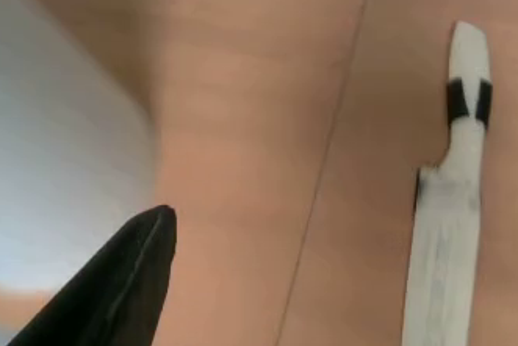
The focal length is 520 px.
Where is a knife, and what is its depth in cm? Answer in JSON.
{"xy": [451, 237], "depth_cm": 35.3}
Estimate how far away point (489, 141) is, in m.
0.381
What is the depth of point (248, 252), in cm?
37.0
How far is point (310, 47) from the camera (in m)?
0.409
